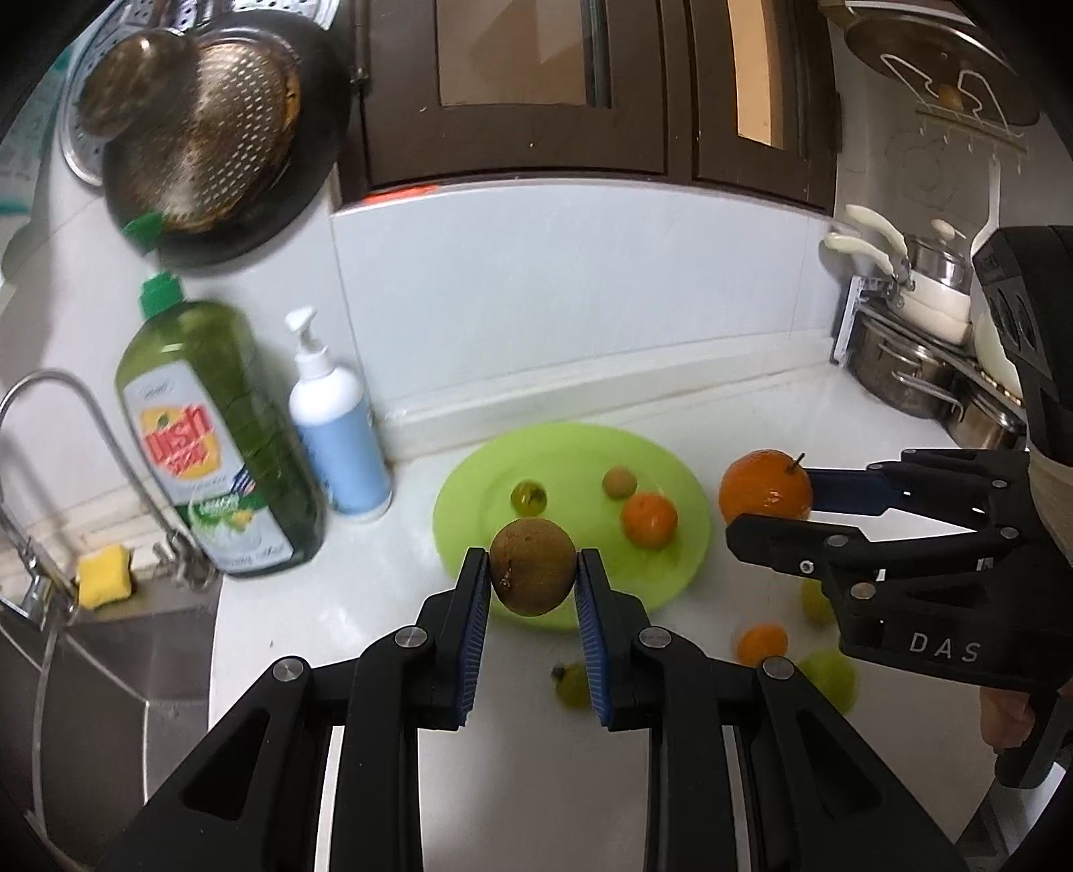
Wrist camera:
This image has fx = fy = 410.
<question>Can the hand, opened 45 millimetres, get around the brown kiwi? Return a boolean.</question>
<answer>true</answer>
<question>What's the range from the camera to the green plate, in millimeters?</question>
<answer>It's roughly 331 millimetres from the lens.</answer>
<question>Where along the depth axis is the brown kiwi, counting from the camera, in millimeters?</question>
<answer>It's 106 millimetres away.</answer>
